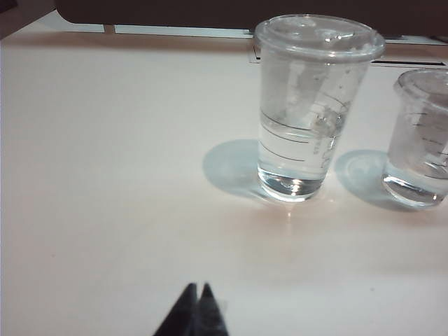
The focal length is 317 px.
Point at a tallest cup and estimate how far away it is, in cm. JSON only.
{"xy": [313, 113], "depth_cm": 24.3}
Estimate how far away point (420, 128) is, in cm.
26.5
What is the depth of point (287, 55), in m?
0.218
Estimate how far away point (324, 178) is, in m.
0.305
